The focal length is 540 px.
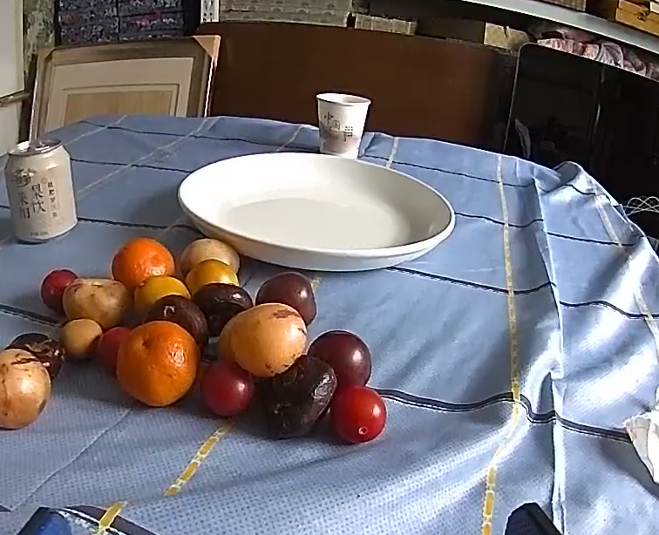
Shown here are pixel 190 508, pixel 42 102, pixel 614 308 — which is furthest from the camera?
pixel 42 102

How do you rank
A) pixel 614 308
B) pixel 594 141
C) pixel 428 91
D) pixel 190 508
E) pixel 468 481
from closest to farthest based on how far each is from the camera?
pixel 190 508 → pixel 468 481 → pixel 614 308 → pixel 594 141 → pixel 428 91

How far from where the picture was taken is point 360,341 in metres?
0.306

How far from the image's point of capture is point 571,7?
128.3cm

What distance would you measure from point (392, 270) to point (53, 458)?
30.9 centimetres

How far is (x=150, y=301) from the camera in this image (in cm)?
33.0

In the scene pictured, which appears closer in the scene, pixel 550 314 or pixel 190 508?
pixel 190 508

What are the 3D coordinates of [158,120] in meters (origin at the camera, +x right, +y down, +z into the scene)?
(-0.291, -0.264, 0.882)

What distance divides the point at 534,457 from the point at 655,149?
135.7 cm

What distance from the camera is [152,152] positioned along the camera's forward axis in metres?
0.718

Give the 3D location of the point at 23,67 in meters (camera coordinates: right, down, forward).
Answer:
(-1.030, -0.745, 1.565)

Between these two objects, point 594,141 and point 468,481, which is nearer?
point 468,481

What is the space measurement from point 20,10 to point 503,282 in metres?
1.799

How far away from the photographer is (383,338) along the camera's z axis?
36.7cm

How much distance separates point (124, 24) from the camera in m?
1.614

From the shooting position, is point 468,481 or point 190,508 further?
point 468,481

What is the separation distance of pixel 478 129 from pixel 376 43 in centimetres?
37.7

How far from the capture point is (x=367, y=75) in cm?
147.9

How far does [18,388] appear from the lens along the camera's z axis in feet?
0.784

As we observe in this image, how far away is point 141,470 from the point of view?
0.233m

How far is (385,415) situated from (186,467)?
0.383 ft

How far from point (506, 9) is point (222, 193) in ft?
3.962

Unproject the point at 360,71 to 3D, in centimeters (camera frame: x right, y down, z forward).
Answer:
(9.4, -57.1, 147.9)
